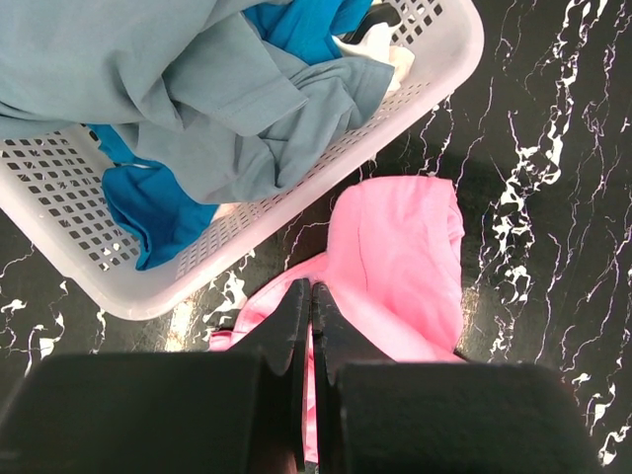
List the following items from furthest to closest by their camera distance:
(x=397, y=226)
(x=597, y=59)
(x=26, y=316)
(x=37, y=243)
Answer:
(x=597, y=59)
(x=26, y=316)
(x=397, y=226)
(x=37, y=243)

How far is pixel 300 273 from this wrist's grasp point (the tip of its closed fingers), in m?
0.232

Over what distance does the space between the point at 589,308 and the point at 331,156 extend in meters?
0.356

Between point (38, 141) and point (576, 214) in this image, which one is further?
point (576, 214)

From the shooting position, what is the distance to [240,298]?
0.388 metres

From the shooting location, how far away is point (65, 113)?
0.240m

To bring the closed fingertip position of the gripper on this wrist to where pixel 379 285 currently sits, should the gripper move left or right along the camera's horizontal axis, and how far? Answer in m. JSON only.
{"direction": "right", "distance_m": 0.056}

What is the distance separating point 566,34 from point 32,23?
1.521 ft

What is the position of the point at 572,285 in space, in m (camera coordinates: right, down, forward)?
(0.284, 0.050, 0.425)

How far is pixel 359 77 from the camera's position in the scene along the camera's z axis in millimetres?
291

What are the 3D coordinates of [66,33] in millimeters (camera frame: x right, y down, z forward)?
(-131, -108, 198)

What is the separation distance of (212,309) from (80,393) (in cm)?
36.9

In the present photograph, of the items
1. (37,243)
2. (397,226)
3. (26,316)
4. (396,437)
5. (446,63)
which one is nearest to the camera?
(396,437)

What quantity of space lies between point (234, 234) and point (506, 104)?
31.1 centimetres

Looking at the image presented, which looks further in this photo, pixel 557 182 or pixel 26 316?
pixel 557 182

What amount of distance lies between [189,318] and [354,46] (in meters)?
0.290

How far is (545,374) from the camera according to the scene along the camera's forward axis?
0.033 meters

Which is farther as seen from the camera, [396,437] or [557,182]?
[557,182]

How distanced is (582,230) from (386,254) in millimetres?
246

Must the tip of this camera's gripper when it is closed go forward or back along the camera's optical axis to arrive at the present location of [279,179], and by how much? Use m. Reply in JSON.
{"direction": "forward", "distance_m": 0.137}

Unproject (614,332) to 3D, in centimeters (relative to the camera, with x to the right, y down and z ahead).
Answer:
(34.1, 10.5, 43.6)

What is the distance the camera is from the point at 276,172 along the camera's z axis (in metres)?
0.293

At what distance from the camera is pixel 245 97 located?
225 mm

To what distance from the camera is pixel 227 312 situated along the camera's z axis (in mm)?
388

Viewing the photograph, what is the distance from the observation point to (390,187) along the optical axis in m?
0.351

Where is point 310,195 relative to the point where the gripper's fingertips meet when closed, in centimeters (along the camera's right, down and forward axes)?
(-0.3, -5.2, 13.1)

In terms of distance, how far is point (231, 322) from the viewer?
38.9 centimetres
